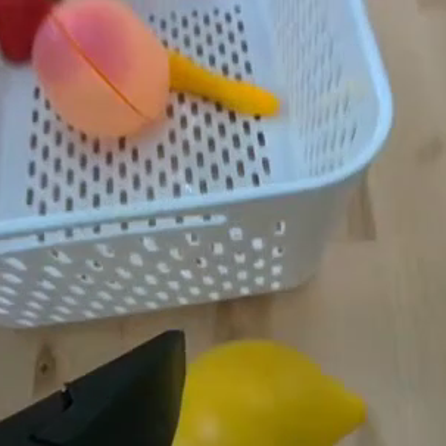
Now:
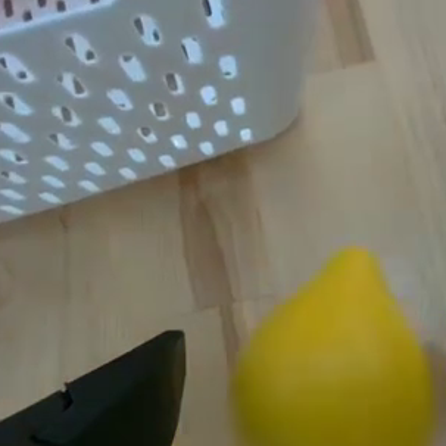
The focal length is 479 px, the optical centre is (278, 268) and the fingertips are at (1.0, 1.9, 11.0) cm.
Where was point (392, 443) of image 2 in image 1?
out of view
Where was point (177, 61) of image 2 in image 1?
[246, 247]
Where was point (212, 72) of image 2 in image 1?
[266, 253]
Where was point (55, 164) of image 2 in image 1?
[137, 290]
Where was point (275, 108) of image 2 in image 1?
[299, 270]
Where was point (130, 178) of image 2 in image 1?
[183, 303]
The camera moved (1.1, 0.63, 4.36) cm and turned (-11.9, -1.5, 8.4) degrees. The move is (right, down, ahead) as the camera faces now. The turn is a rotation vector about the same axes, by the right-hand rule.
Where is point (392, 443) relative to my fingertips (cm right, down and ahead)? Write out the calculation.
Same point in image 1: out of view, so can't triangulate
Estimated depth: about 11.2 cm
Right of the camera = (x - centre x) * depth / focal length = (392 - 278) * 11.2 / 479 = 2.7 cm
Down from the camera = (y - centre y) * depth / focal length = (443 - 268) * 11.2 / 479 = 4.1 cm
From the fingertips = (right, down, depth) - fingertips = (2.7, 4.1, 11.2) - (1.0, 1.9, 11.0) = (1.7, 2.2, 0.2) cm
Would the fingertips close on that exact spot? no
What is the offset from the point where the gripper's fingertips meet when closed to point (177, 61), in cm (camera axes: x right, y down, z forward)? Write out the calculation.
Same point in image 1: (246, 247)
Lens distortion: small
Without the rotation = (246, 247) rotated by (11.9, 1.5, -8.4) degrees = (248, 150)
Parallax in y = 150 - 61 = 89 px
Pixels from centre = 150 - 268 = -118 px
Depth = (focal length * move down - pixels from centre * move ahead) / parallax = (479 * 0.63 - (-118) * 4.36) / 89 = (301.77 - (-514.48)) / 89 = 816.25 / 89 = 9.2 cm
Right of the camera = (x - centre x) * depth / focal length = (177 - 278) * 9.2 / 479 = -1.9 cm
Down from the camera = (y - centre y) * depth / focal length = (61 - 268) * 9.2 / 479 = -4.0 cm
From the fingertips = (right, down, depth) - fingertips = (-1.9, -4.0, 9.2) - (1.0, 1.9, 11.0) = (-2.9, -5.9, -1.8) cm
Would the fingertips close on that exact spot? no
